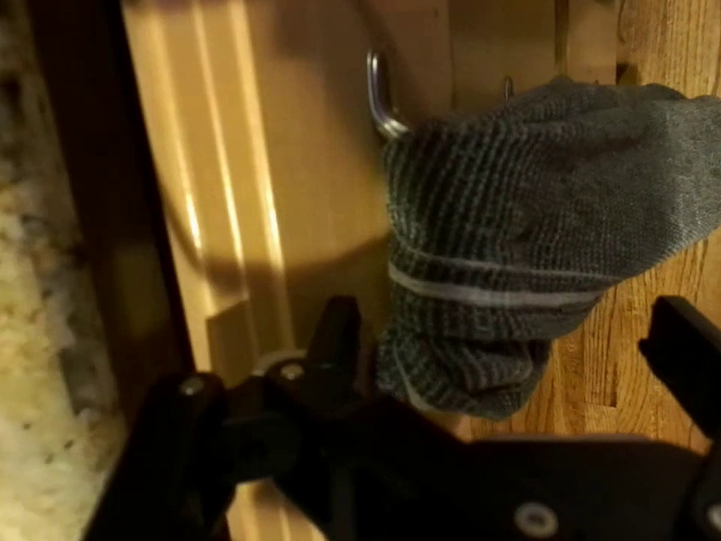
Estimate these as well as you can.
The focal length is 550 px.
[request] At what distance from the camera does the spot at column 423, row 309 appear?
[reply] Its depth is about 17.0cm.
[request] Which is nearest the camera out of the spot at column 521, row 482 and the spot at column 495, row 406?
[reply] Should be the spot at column 521, row 482.
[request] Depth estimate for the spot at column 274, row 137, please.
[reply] It's roughly 13.9cm from the lens.
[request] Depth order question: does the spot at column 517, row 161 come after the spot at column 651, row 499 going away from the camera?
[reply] yes
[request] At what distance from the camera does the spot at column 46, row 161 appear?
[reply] Close to 10.9cm.
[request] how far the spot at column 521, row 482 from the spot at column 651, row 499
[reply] ~2.3cm
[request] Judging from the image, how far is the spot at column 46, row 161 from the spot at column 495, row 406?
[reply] Roughly 14.3cm in a straight line.
